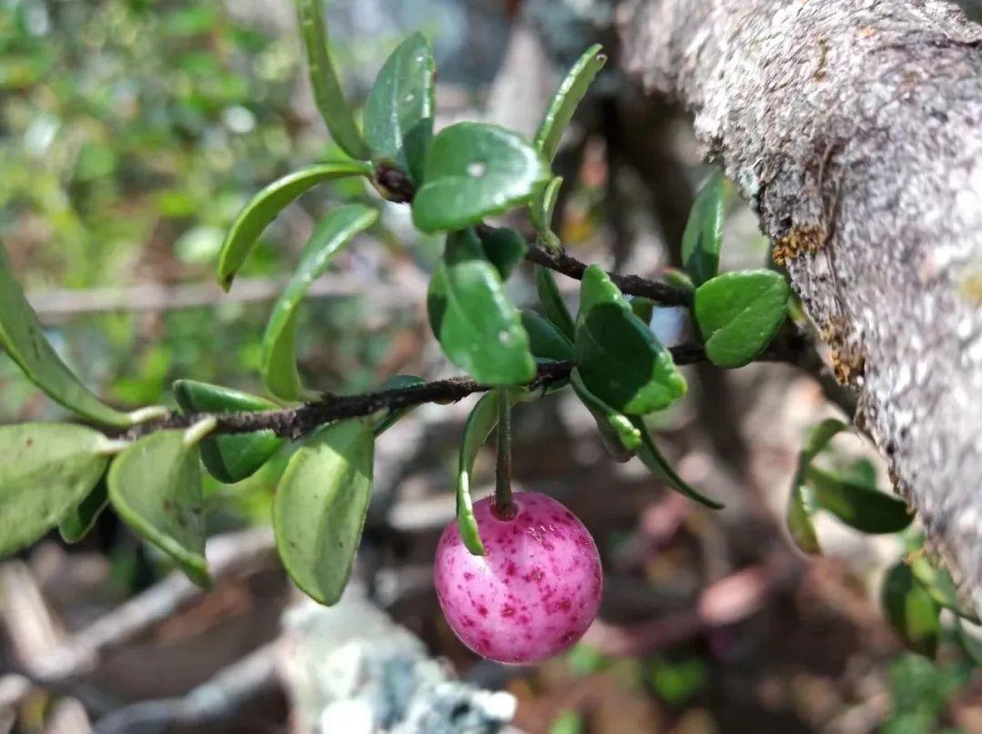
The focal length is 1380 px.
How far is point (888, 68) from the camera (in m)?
0.08
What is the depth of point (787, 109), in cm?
8.9
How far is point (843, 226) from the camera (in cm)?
8.3
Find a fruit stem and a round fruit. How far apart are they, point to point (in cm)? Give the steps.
Fruit stem: at (504, 460), depth ≈ 9.5 cm
Round fruit: at (519, 581), depth ≈ 9.6 cm
Offset across the image ≈ 0.9 cm
Depth offset = 9.6 - 9.5 = 0.1 cm
Distance = √(offset across the image² + depth offset²) = √(0.9² + 0.1²) = 0.9 cm
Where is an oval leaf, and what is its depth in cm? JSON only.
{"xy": [296, 291], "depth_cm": 7.8}
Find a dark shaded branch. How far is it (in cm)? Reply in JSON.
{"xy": [405, 399], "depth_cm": 8.9}
